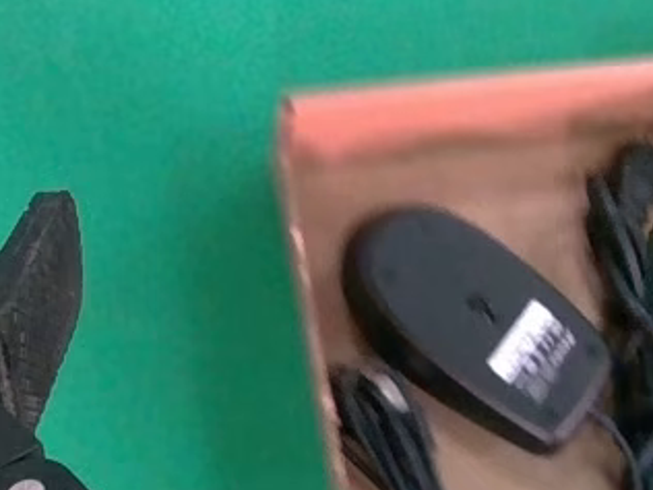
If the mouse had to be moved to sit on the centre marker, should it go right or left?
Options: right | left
left
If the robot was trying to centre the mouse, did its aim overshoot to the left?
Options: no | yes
yes
